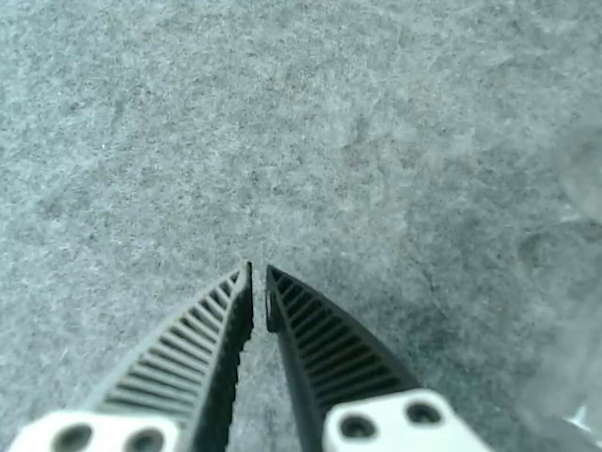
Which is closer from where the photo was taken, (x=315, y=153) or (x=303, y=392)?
(x=303, y=392)

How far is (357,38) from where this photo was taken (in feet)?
0.581

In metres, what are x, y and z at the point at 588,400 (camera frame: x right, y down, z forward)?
(0.094, 0.056, 0.139)

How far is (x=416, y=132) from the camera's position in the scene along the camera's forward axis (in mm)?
165

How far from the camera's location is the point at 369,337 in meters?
0.101

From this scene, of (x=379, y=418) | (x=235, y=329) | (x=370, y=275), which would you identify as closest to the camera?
(x=379, y=418)

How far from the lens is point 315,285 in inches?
5.93

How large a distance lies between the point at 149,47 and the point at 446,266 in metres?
0.149

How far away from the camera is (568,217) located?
15.5 centimetres

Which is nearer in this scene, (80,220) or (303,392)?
(303,392)

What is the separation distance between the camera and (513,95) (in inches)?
6.63

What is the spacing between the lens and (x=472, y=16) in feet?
0.587

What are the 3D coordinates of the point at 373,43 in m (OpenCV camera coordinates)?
(0.030, -0.077, 0.176)

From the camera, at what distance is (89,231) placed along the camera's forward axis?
159 millimetres

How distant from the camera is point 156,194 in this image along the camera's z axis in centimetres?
16.2

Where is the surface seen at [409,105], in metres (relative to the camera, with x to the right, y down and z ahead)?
(0.043, -0.049, 0.168)

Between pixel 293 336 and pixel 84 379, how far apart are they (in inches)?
3.41

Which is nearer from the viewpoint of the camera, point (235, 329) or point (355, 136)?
point (235, 329)

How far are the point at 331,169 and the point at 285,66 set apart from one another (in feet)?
0.161

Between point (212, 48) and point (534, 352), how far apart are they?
0.168m

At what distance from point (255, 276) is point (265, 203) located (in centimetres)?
2.8

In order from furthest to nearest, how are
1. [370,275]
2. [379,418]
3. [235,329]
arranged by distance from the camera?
[370,275]
[235,329]
[379,418]

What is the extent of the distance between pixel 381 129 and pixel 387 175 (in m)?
0.019
